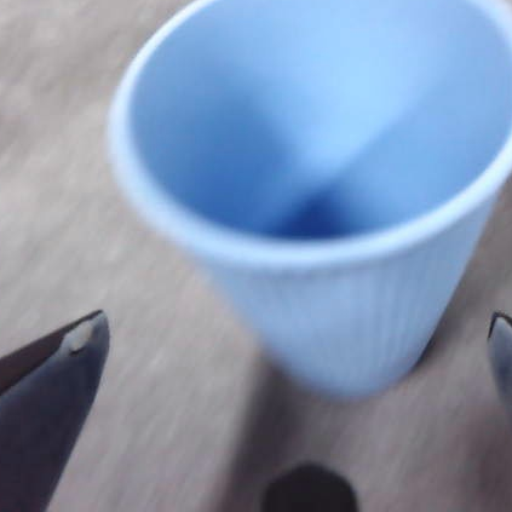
Prompt: How far to the left or right of where the gripper is pointing is the cup @ <328, 172>?
Response: 0.8 centimetres right

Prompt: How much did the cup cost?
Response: I can't tell from the photo.

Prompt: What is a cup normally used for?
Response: It is normally used for holding drinks.

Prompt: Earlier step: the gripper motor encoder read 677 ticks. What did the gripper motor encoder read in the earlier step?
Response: 677 ticks

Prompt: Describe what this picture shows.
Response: A light blue cup with a ribbed outside stands on a greyish surface, with dark gripper tips at the left and right edges.

